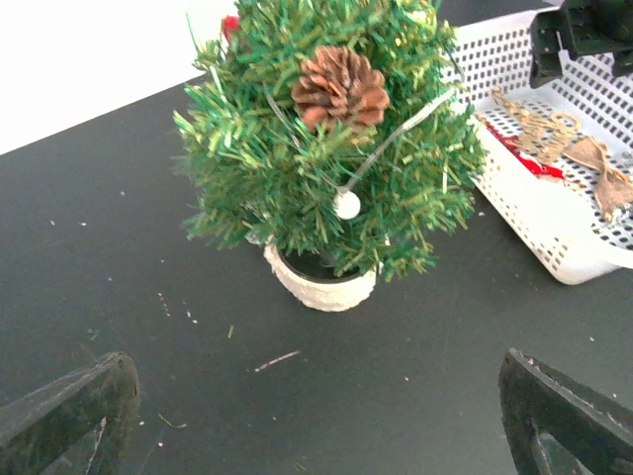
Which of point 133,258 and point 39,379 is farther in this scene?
point 133,258

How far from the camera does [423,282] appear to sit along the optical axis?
39.0 centimetres

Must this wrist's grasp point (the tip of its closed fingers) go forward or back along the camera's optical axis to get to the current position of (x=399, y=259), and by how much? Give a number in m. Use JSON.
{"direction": "forward", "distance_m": 0.120}

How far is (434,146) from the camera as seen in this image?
194 mm

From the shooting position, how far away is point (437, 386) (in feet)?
1.083

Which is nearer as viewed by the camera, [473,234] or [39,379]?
[39,379]

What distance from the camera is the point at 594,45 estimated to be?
1.218 ft

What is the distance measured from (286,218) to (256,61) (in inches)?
3.53

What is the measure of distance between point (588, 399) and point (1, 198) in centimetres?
62.7

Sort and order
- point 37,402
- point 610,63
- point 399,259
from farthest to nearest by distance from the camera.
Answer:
1. point 610,63
2. point 399,259
3. point 37,402

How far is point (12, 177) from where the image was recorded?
51.5cm

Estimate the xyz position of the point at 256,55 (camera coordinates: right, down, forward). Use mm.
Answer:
(-28, -83, 175)

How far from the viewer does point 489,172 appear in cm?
40.5

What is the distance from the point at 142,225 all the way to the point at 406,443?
36.0cm

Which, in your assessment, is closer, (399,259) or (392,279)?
(399,259)

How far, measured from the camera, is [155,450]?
0.312 metres

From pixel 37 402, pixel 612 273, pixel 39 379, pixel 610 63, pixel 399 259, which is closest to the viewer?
pixel 37 402

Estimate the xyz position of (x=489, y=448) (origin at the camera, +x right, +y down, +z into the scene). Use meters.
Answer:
(0.134, 0.163, 0.301)

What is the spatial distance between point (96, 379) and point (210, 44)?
6.88 inches

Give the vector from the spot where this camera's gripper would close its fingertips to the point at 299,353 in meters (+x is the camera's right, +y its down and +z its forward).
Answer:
(-0.018, 0.070, 0.258)

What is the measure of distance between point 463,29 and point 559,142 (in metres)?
0.183

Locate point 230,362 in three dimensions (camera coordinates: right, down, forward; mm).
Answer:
(-79, 111, 352)

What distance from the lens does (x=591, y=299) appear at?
369 millimetres

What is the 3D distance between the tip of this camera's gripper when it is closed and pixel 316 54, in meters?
0.140

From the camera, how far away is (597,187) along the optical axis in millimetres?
430

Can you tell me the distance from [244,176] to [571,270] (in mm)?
312

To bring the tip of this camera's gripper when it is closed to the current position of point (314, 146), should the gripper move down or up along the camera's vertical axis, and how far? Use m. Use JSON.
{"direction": "up", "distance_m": 0.074}
